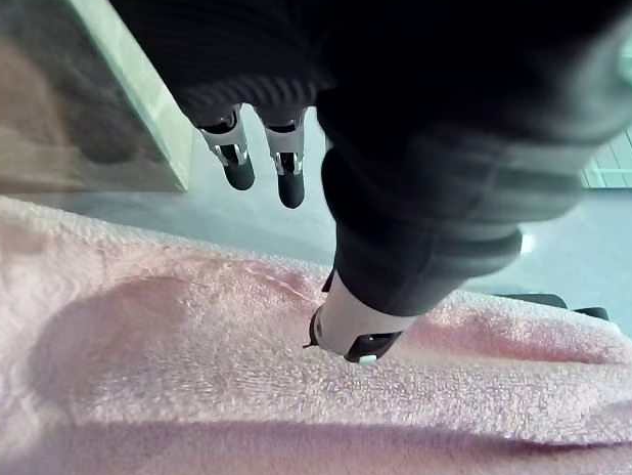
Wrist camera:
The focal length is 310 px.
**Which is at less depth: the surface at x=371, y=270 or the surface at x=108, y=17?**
The surface at x=371, y=270 is in front.

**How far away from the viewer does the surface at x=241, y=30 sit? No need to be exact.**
The camera is 7 centimeters from the surface at x=241, y=30.

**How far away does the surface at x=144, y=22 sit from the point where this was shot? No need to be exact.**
The camera is 7 centimeters from the surface at x=144, y=22.

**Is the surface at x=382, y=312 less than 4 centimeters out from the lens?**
No.

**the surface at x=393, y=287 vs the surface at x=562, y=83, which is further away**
The surface at x=393, y=287 sits farther back.

